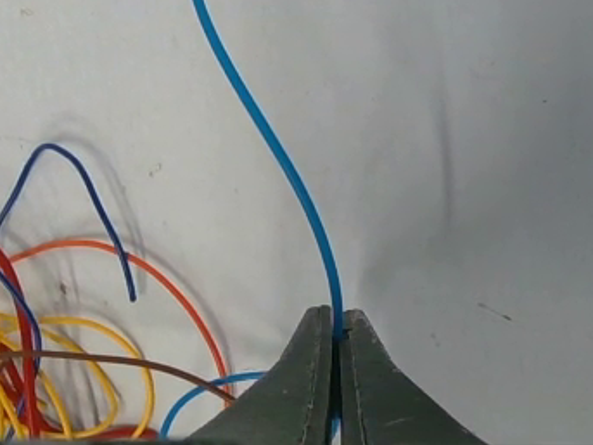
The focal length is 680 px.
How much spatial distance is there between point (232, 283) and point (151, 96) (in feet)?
0.185

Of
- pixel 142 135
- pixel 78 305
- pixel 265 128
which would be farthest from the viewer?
pixel 78 305

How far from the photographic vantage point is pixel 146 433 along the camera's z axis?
216 millimetres

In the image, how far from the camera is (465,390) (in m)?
0.156

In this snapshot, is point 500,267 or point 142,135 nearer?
point 500,267

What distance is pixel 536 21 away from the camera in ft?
0.440

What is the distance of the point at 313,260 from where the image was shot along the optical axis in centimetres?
17.2

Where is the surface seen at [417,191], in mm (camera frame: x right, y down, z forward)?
(28, -7, 154)

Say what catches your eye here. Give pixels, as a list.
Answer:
- light blue cable (249, 111)

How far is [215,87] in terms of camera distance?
0.179m

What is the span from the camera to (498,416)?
153 mm

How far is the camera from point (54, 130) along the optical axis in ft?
0.704

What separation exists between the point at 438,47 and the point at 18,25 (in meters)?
0.136

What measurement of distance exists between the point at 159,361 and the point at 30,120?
8.6 cm

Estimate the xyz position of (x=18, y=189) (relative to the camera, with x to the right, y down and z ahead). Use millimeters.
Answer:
(-91, -11, 228)

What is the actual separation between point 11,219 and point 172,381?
0.080m

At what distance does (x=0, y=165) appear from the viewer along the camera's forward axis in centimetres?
23.1

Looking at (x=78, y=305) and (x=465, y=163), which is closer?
(x=465, y=163)
